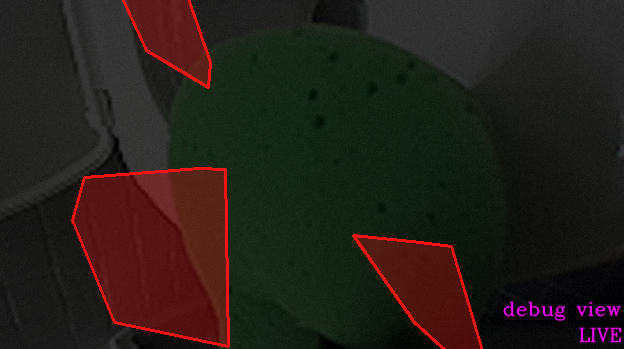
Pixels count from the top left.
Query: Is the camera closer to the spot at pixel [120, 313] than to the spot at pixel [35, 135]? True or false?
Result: false
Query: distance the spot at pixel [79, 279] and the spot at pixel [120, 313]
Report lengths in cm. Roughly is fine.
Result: The distance is about 15cm.
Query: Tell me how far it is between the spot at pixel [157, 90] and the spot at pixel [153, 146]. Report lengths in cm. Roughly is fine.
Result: Somewhere around 5cm.
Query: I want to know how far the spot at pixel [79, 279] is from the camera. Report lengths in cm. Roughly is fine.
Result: Its depth is about 70cm.
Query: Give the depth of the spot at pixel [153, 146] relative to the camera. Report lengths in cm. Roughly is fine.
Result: It's roughly 31cm from the lens.
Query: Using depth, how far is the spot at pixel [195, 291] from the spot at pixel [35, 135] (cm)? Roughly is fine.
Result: Around 74cm.
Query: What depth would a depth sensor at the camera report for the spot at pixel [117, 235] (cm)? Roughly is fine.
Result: Roughly 73cm from the viewpoint.
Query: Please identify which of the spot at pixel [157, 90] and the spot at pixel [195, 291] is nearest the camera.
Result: Closer: the spot at pixel [157, 90]
